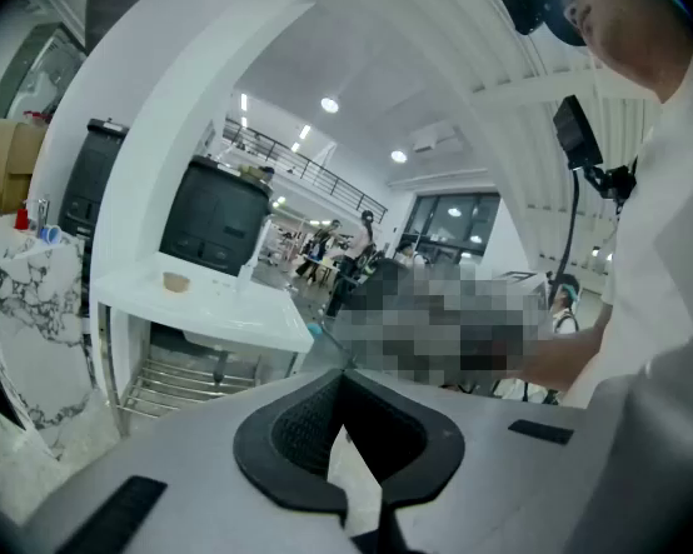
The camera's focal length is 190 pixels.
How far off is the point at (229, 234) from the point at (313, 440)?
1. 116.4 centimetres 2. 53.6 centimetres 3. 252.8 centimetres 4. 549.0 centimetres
1

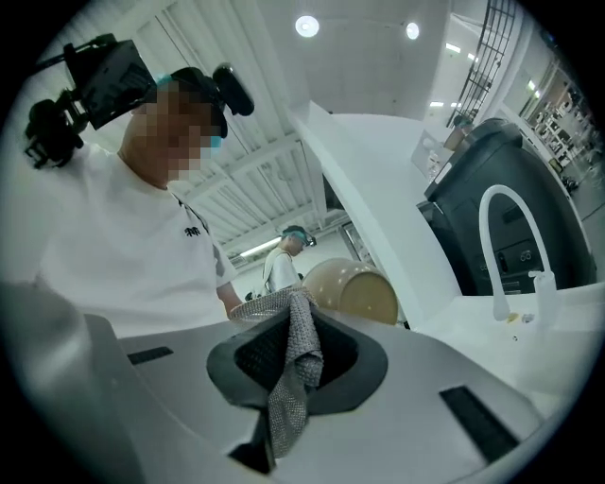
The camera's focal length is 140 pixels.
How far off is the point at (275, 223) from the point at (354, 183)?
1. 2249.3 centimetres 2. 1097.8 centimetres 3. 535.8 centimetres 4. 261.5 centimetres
4

